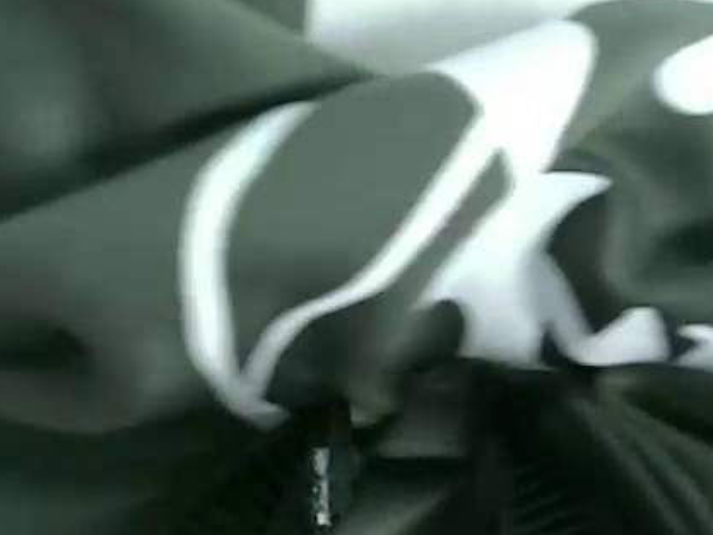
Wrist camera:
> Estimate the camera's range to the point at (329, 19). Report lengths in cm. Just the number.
11.0
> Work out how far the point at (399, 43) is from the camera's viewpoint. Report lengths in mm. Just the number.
110
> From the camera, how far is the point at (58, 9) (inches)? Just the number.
3.9
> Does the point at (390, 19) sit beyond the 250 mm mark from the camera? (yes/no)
no
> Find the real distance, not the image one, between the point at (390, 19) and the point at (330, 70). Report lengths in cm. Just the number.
1.4
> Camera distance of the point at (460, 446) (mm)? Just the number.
117
